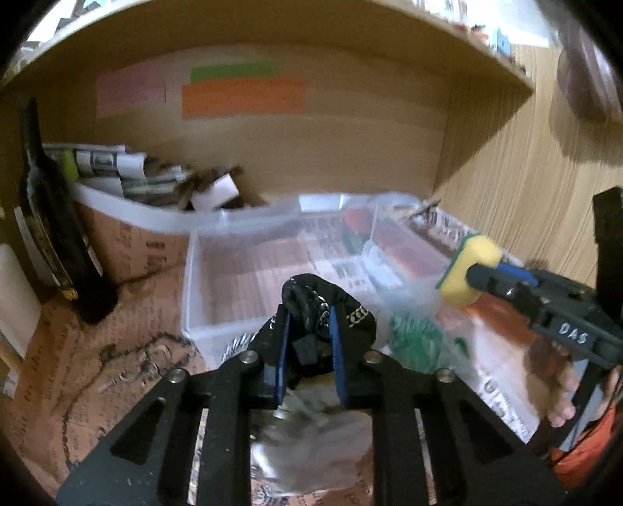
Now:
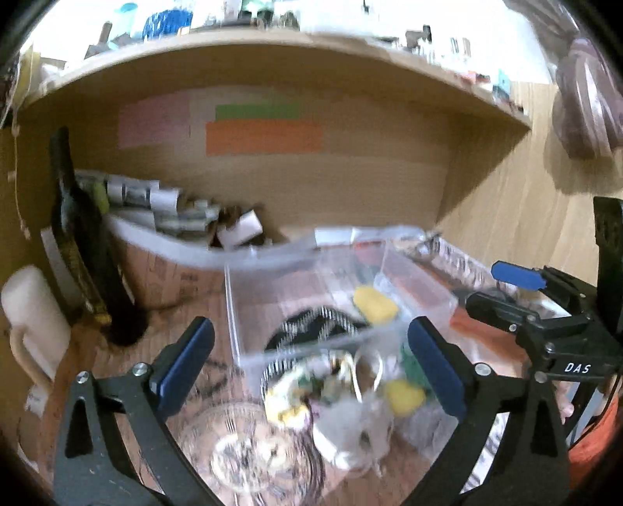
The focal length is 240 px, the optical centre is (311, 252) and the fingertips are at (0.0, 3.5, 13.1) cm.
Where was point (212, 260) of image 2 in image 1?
[179, 224]
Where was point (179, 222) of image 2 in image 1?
[147, 187]
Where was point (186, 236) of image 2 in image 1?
[155, 202]
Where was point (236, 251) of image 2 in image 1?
[206, 215]
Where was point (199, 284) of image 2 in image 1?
[166, 252]
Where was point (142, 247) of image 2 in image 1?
[107, 214]
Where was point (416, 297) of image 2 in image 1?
[408, 267]
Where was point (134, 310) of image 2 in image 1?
[103, 283]
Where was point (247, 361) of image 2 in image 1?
[204, 333]
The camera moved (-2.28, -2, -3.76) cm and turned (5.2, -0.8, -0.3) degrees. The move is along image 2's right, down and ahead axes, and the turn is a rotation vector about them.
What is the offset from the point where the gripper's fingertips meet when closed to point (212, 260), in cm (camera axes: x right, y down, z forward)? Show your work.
Match in image 1: (179, 224)
Lens distortion: too large to triangulate
Depth by eye ≈ 28.0 cm
Right of the camera ≈ -12.2 cm
Down from the camera ≈ 1.0 cm
Offset = (right, down, depth) - fingertips = (-12.2, 1.0, 28.0) - (0.0, 3.5, 13.1) = (-12.2, -2.5, 14.9) cm
Is that point where the fingertips would close? no
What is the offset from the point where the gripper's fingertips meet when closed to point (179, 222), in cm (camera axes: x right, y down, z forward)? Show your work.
Match in image 1: (147, 187)
Lens distortion: too large to triangulate
Depth by eye ≈ 29.4 cm
Right of the camera ≈ -18.1 cm
Down from the camera ≈ -4.1 cm
Offset = (right, down, depth) - fingertips = (-18.1, -4.1, 29.4) - (0.0, 3.5, 13.1) = (-18.1, -7.6, 16.3) cm
Is that point where the fingertips would close? no
